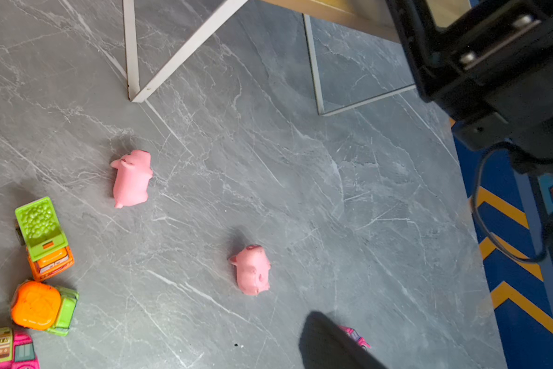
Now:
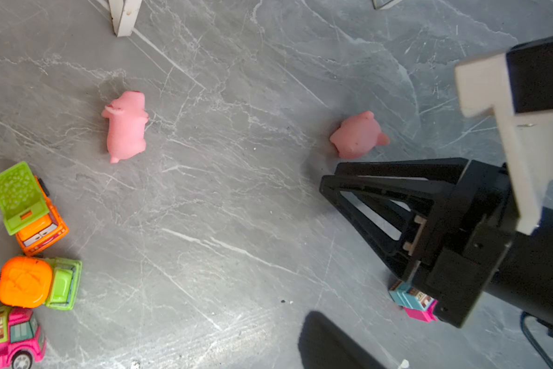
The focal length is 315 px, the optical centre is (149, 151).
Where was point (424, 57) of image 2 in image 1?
[349, 157]
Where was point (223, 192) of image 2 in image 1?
[198, 244]
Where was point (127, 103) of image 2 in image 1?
[137, 160]
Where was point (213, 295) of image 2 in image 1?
[182, 334]
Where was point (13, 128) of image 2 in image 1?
[35, 164]
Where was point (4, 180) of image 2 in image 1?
[29, 211]
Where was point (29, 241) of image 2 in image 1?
[44, 269]
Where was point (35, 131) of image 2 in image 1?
[53, 170]
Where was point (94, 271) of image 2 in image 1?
[86, 302]
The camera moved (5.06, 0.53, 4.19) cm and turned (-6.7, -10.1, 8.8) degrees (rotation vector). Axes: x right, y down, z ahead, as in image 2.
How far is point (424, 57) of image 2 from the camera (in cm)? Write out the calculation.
In image 1: (349, 157)
Lens distortion: small, but non-square pixels can throw off triangulation
Depth by eye ≈ 34.0 cm
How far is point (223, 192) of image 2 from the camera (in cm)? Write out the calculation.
In image 1: (198, 244)
Lens distortion: small
With the camera's turn undone = (198, 244) rotated by (6.7, 10.1, -8.8) degrees = (266, 196)
Disparity in x = 266 - 223 = 43 px
Pixels from centre = 266 - 149 = 117 px
Depth = (focal length · move right - pixels from centre · move ahead) / disparity = (315 · 5.06 - 117 · 4.19) / 43 = (1593.9 - 490.23) / 43 = 1103.67 / 43 = 25.7 cm
